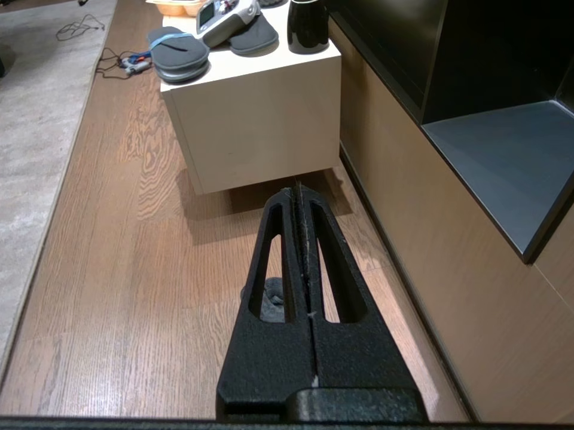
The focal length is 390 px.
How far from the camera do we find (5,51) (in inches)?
78.70

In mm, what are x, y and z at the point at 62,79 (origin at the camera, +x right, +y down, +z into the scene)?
(-1055, -638, 1717)

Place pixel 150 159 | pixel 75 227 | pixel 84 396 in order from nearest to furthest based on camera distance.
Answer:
pixel 84 396, pixel 75 227, pixel 150 159

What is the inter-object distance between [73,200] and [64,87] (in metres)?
0.813

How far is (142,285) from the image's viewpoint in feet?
3.027

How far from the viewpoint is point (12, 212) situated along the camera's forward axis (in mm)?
1126

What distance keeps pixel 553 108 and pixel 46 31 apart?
2.543 m

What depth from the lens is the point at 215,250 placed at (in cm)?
98.1

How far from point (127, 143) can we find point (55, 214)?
362 millimetres

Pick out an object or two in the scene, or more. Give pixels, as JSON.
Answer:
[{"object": "cloth", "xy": [272, 299]}]

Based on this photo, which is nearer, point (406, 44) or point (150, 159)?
point (406, 44)

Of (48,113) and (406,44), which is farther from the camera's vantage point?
(48,113)

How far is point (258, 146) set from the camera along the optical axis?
2.983 feet

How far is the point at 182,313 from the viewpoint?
2.827 feet

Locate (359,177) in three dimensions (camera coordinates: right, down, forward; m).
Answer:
(0.189, -0.103, 1.041)

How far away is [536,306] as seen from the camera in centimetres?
45.9

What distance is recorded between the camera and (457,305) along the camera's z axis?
65.1 centimetres

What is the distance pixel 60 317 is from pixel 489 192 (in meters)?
0.925
